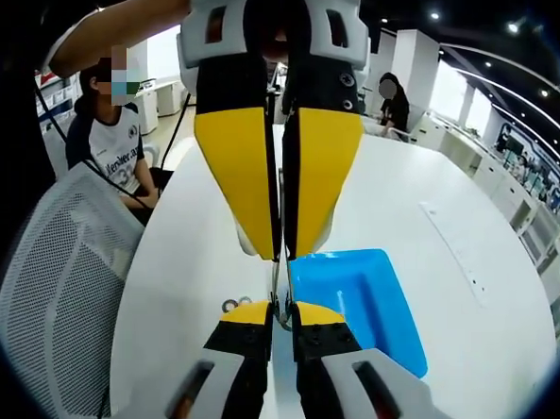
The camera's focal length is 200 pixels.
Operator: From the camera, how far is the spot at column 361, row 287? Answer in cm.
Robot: 23.3 cm
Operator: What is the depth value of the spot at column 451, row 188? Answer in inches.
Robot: 19.5 in
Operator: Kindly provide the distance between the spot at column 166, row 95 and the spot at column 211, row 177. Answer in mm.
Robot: 3965 mm
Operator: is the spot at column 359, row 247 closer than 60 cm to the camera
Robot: yes
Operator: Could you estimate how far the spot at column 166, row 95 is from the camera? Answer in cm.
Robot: 298.0 cm
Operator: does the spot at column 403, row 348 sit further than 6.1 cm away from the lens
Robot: yes
